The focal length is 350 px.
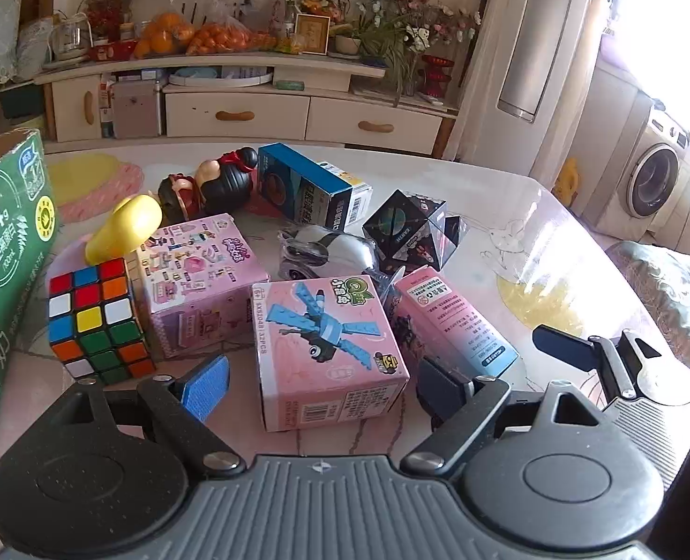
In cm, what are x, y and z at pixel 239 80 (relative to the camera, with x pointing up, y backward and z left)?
(66.4, -100.5, 33.8)

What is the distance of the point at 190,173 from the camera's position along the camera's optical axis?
0.956 ft

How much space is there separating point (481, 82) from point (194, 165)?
1.26 metres

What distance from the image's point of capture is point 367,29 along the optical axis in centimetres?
111.0

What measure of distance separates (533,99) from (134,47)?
1.43 m

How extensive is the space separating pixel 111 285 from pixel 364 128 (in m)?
1.13

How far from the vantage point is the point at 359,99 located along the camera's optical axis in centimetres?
108.5

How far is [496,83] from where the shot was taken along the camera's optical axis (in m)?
1.13

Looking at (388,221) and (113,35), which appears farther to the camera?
(113,35)

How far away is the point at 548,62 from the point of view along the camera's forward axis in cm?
92.9

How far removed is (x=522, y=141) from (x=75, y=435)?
1397 millimetres

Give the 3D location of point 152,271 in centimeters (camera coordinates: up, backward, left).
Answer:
(0.5, -16.3, 9.9)

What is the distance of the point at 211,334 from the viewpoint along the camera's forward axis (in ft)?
0.59

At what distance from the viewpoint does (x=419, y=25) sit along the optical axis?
42.51 inches

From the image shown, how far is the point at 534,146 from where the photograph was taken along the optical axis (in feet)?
3.65

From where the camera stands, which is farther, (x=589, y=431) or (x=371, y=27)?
(x=371, y=27)

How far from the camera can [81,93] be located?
905mm

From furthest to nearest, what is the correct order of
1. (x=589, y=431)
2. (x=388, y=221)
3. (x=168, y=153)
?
1. (x=168, y=153)
2. (x=388, y=221)
3. (x=589, y=431)

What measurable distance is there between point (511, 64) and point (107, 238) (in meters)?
1.40

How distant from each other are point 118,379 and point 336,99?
1115 mm

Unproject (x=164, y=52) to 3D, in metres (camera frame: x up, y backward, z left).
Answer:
(0.801, -0.924, 0.610)

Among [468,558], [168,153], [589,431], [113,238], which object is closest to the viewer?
[468,558]

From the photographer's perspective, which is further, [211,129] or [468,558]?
[211,129]
